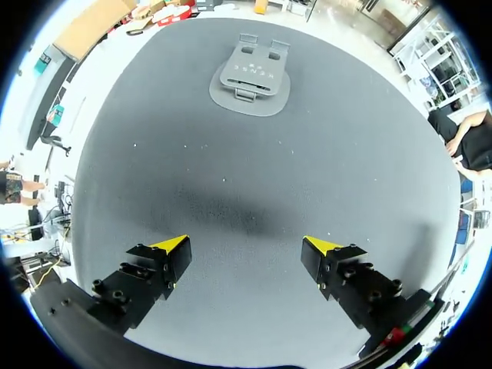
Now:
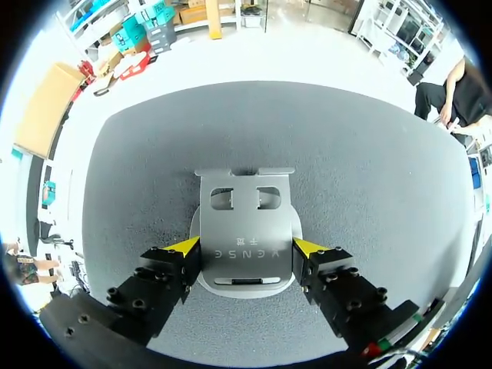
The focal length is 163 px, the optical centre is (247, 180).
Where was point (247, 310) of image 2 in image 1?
[235, 123]
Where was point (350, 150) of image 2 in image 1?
[333, 70]
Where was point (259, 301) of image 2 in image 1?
[248, 118]
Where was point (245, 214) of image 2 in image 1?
[258, 57]
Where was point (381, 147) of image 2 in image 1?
[360, 83]
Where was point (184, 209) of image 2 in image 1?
[219, 59]
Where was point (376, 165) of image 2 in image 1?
[352, 87]
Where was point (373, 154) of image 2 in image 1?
[351, 81]
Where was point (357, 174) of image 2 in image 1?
[334, 81]
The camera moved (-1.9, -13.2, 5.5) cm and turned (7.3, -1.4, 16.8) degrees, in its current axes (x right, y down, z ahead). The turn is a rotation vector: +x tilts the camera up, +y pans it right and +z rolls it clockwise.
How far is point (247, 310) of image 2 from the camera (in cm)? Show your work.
Match in image 1: (235, 123)
Lens distortion: too large to triangulate
Depth ~ 9.7 cm
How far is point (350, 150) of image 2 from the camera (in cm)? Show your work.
Match in image 1: (333, 70)
Lens distortion: too large to triangulate
Depth ~ 12.8 cm
